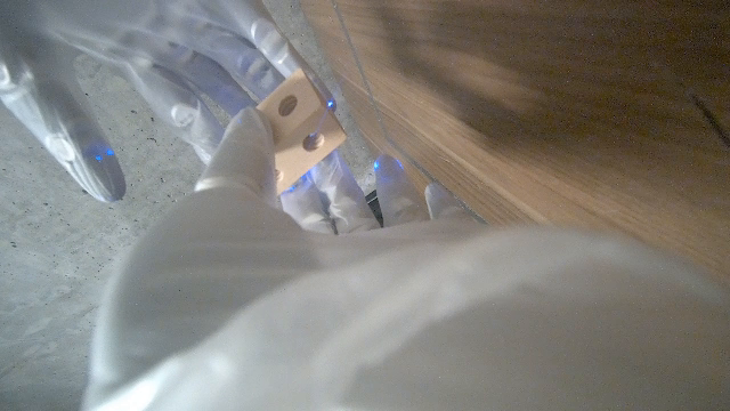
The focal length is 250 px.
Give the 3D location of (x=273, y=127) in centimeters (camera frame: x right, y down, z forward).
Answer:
(-4.1, -3.7, 12.0)

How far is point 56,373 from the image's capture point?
0.772m

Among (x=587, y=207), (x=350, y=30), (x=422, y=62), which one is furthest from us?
(x=350, y=30)

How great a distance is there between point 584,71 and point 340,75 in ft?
1.621

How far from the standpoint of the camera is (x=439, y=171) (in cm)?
34.1

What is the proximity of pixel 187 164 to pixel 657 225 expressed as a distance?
0.723 metres

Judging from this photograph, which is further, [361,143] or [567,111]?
[361,143]

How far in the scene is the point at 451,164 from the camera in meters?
0.298

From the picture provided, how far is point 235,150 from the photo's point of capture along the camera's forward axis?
0.087 meters

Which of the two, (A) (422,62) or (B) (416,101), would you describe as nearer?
(A) (422,62)

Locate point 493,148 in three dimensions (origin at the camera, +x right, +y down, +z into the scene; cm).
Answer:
(11.0, -4.8, 20.8)

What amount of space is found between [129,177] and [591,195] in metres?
0.761

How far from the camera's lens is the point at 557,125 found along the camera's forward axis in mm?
143

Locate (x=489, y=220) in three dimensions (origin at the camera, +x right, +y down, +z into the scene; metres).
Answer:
(0.150, 0.009, 0.291)

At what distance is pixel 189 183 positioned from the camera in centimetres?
61.3

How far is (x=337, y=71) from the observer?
0.543 m

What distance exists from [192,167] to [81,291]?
438 mm

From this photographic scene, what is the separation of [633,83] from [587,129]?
0.095ft

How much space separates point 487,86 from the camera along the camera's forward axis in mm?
174

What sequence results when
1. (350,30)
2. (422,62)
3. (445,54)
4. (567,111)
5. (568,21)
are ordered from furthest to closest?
(350,30)
(422,62)
(445,54)
(567,111)
(568,21)

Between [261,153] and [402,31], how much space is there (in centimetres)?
20.6

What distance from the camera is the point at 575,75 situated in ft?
0.393

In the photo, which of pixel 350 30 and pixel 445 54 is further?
pixel 350 30
